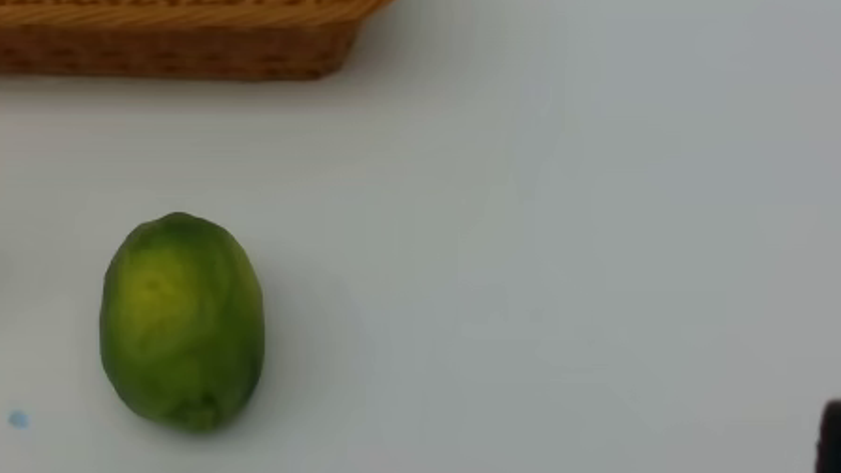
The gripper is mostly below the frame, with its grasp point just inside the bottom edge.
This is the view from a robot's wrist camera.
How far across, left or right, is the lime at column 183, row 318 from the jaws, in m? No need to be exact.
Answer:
left: 0.06
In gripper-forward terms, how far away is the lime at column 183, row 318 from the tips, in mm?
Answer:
239
